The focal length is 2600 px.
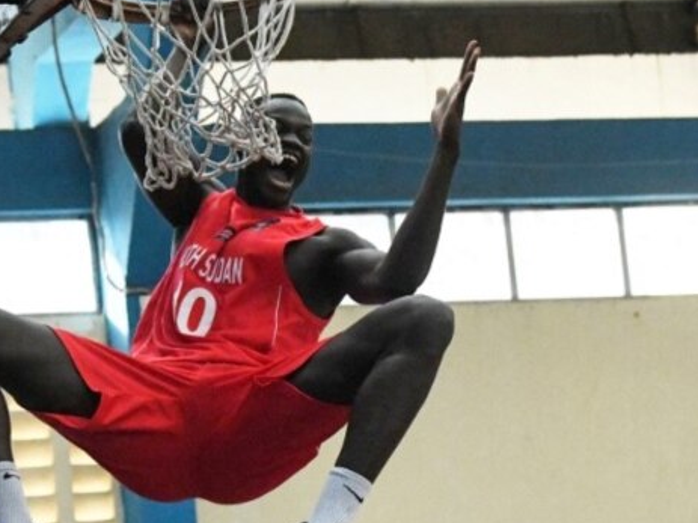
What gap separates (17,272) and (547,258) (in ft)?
11.0

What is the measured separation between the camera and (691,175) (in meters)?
16.3

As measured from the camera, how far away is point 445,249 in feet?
52.6

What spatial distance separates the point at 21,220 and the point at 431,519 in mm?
3021

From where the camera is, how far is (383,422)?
6.55 m

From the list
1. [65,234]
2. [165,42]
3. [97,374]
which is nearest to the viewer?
[97,374]

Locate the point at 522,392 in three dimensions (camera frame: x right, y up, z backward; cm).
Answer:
(106, -80, -1597)

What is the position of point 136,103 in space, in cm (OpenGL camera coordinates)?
(-59, 44, -722)

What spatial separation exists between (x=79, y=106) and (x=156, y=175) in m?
8.15

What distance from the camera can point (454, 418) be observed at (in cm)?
1578

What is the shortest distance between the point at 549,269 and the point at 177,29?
899cm

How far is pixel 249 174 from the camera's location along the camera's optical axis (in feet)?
23.3

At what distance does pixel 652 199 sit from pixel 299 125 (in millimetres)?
9579

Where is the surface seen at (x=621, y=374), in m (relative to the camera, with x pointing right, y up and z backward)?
(1.68, -0.70, -16.18)

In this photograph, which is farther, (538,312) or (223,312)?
(538,312)

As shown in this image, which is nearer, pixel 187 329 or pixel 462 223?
pixel 187 329

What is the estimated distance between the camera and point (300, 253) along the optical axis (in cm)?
687

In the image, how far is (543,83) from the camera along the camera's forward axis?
17.7m

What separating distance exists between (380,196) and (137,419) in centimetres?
901

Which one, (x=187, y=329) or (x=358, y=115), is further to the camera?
(x=358, y=115)

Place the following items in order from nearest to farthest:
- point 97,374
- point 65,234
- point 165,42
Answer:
point 97,374 → point 165,42 → point 65,234

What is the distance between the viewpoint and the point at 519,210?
16.2 meters

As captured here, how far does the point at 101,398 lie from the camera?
257 inches
